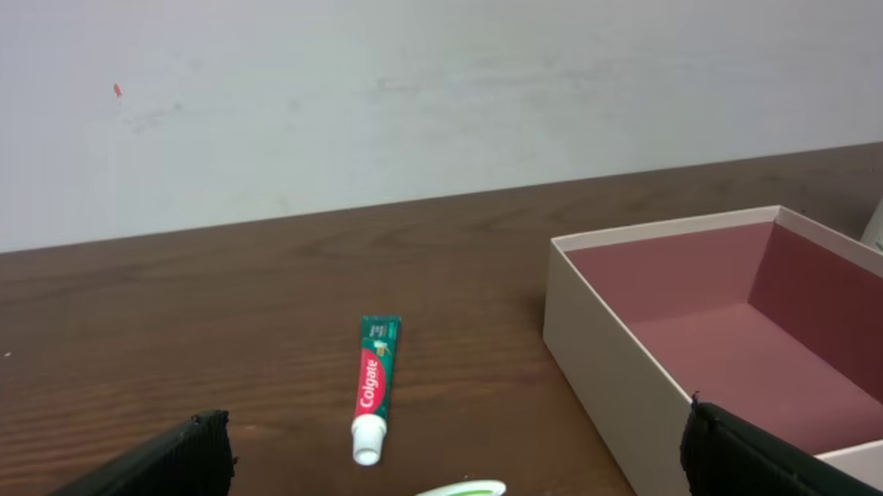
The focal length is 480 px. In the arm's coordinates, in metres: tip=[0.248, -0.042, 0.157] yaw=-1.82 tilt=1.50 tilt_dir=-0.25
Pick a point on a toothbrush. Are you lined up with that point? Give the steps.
Toothbrush: at (459, 495)
Going straight down, the gripper lands: below the picture
Error right in the picture ≈ 0.004 m
Error up in the picture ≈ 0.095 m
Picture right, in the arm's axes = (cos(yaw), sin(yaw)) = (cos(-1.82), sin(-1.82)) = (-0.247, -0.969)
Picture up, in the arm's axes = (-sin(yaw), cos(yaw)) = (0.969, -0.247)
Move = error right × picture right + error up × picture up = 0.004 × (-0.247, -0.969) + 0.095 × (0.969, -0.247) = (0.091, -0.027) m
Goal = tip + move = (0.248, -0.042) + (0.091, -0.027) = (0.339, -0.069) m
Distance to move = √(0.091² + (-0.027)²) = 0.095 m
Lined up (within 0.02 m)? 0.095 ≥ 0.02, so no
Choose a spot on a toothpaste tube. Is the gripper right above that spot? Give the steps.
Toothpaste tube: at (380, 326)
Going straight down, the gripper lands: below the picture
Error right in the picture ≈ -0.058 m
Error up in the picture ≈ 0.241 m
Picture right, in the arm's axes = (cos(yaw), sin(yaw)) = (cos(-1.82), sin(-1.82)) = (-0.247, -0.969)
Picture up, in the arm's axes = (-sin(yaw), cos(yaw)) = (0.969, -0.247)
Move = error right × picture right + error up × picture up = -0.058 × (-0.247, -0.969) + 0.241 × (0.969, -0.247) = (0.248, -0.003) m
Goal = tip + move = (0.248, -0.042) + (0.248, -0.003) = (0.496, -0.045) m
Distance to move = √(0.248² + (-0.003)²) = 0.248 m
Lined up (within 0.02 m)? 0.248 ≥ 0.02, so no
